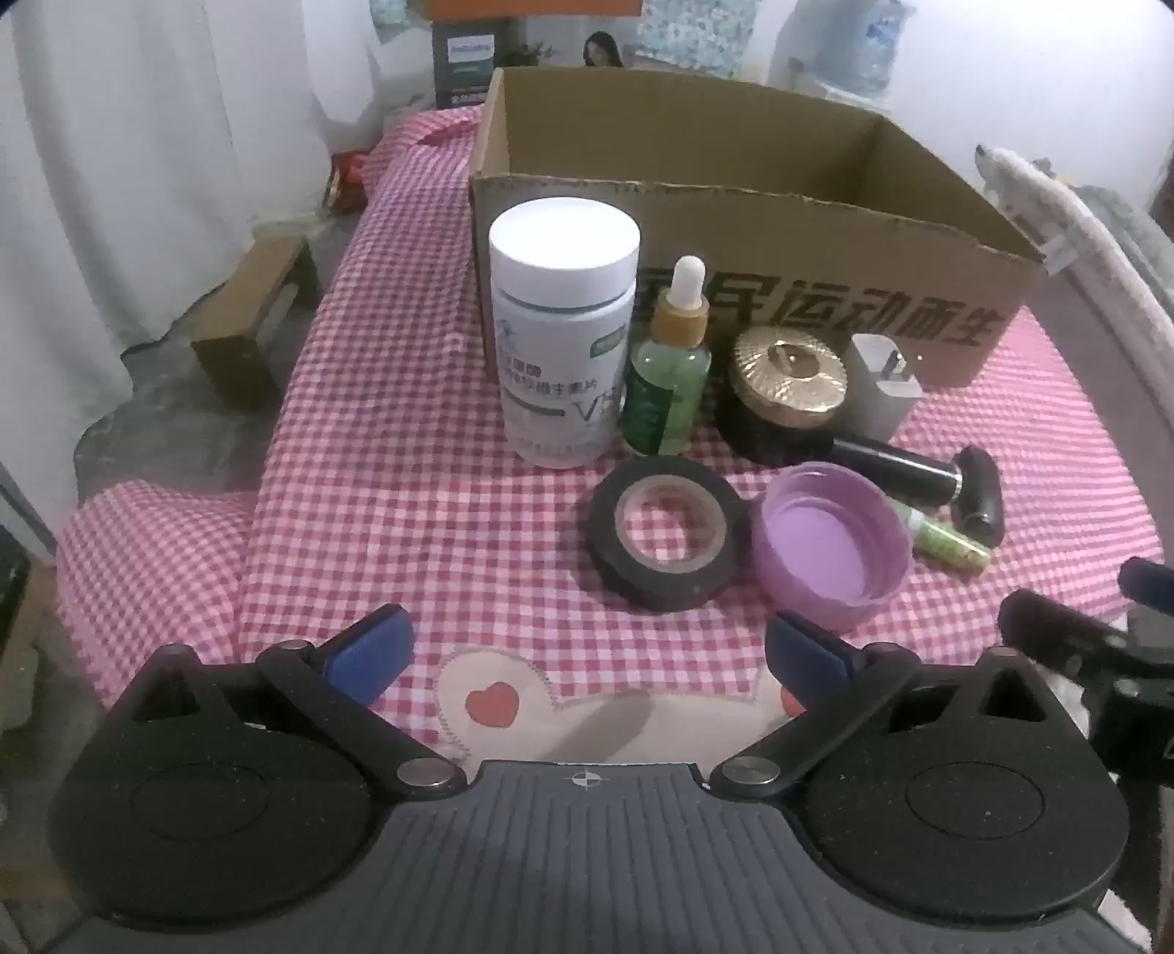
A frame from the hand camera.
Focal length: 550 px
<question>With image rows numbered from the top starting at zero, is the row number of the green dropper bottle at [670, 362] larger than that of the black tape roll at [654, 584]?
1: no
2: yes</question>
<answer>1: no</answer>
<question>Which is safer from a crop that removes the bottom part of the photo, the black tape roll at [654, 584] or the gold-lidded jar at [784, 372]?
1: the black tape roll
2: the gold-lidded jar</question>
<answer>2: the gold-lidded jar</answer>
